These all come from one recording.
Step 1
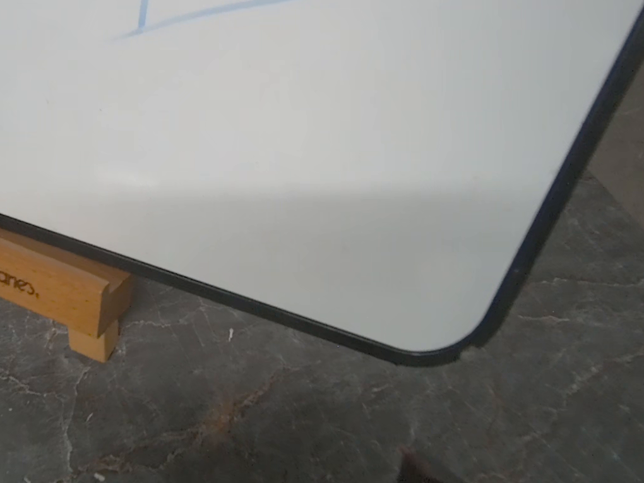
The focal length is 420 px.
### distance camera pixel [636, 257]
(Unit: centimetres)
30.4

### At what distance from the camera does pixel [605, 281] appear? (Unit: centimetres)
28.5

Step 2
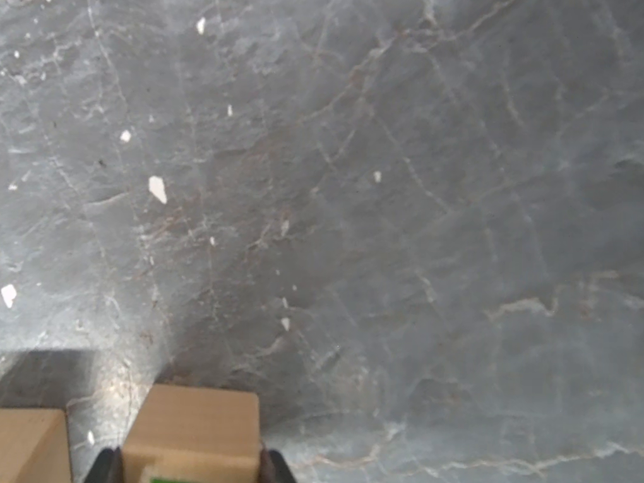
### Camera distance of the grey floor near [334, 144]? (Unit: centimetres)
10.8

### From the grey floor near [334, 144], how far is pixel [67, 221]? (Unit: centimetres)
7.1

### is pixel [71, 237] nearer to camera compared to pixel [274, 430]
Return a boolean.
true

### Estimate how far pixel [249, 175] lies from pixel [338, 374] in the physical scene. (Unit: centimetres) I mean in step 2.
5.5

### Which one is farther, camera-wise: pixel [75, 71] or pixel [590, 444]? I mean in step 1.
pixel [590, 444]

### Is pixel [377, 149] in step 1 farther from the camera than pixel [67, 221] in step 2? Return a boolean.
true

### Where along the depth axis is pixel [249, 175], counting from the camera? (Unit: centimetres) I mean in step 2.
10.5

